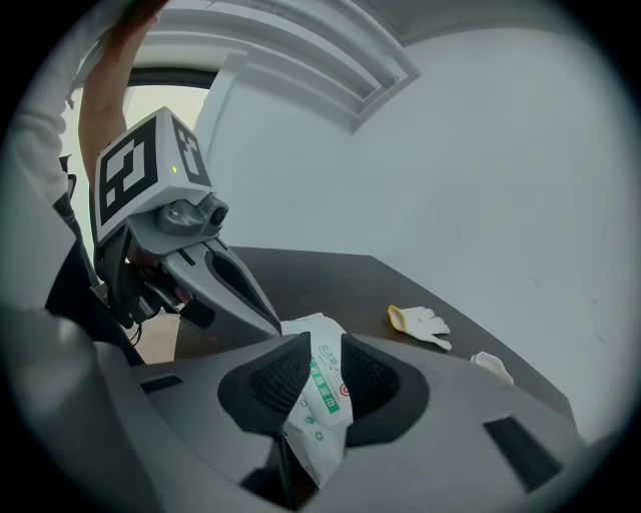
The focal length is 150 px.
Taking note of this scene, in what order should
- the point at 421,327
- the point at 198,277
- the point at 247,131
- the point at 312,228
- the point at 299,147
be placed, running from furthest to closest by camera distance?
the point at 312,228, the point at 299,147, the point at 247,131, the point at 421,327, the point at 198,277

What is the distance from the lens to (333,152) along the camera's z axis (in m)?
1.07

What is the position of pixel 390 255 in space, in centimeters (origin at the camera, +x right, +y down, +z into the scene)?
(36.8, -1.5, 78.4)

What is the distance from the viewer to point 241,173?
85.6 centimetres

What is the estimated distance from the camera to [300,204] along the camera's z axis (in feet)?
3.73

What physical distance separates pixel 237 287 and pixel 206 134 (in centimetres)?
112.3

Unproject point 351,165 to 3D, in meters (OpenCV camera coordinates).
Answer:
(0.225, -0.728, 1.072)

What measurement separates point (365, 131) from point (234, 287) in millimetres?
1364

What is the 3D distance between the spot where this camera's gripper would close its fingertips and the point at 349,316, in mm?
234

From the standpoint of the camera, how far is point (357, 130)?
40.15 inches

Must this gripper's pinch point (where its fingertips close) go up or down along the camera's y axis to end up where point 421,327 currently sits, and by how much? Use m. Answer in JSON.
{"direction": "down", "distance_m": 0.116}

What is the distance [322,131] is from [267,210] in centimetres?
74.1

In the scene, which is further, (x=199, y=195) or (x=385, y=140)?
(x=385, y=140)

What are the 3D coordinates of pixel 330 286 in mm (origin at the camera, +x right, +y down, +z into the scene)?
(22, 78, 424)

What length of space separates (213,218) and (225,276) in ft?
0.19

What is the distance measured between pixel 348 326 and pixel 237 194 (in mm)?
1035

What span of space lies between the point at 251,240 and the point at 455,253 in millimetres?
1216

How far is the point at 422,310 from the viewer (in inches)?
15.79

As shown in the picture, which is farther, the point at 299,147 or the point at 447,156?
the point at 299,147

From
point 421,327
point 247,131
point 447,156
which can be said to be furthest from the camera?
point 247,131

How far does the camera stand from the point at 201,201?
0.302 feet

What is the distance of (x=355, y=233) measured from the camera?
1.01m

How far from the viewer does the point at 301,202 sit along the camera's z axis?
1135 millimetres

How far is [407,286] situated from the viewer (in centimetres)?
57.8

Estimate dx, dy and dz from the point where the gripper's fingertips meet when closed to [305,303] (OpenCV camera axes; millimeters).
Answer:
(-29, 45, 219)

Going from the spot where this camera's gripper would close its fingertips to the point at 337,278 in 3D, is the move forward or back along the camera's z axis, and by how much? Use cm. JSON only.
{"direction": "forward", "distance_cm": 37.5}
